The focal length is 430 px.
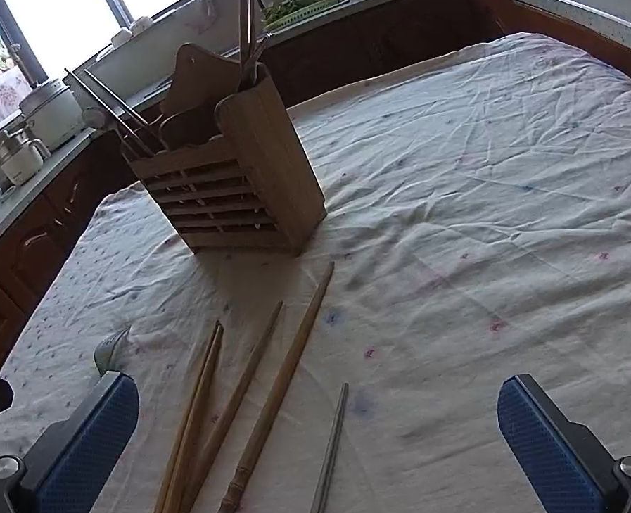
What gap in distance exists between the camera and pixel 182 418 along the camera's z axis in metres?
0.26

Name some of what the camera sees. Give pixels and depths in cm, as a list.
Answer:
- metal chopstick (317, 507): 18.4 cm
- wooden chopsticks (214, 438): 23.8 cm
- holder (236, 183): 33.0 cm

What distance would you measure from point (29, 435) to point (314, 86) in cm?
125.4

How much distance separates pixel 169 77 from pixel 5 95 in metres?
1.09

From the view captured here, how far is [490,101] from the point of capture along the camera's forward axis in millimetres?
418

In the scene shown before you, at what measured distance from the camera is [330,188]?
41.4 cm

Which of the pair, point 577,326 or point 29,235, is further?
point 29,235

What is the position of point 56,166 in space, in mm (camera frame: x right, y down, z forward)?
(-895, -308, 1284)

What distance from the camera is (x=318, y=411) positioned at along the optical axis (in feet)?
0.76

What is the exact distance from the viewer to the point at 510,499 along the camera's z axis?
5.91 inches

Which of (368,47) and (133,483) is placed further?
(368,47)

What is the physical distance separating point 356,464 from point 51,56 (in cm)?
263.9

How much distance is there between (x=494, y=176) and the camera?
32.2cm

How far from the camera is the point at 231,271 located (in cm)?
37.8

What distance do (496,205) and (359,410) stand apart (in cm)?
17.8

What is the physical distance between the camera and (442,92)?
0.49 metres

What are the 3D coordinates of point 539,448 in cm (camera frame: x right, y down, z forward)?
(5.1, 4.4, 8.2)

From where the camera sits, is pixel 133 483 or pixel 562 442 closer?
pixel 562 442
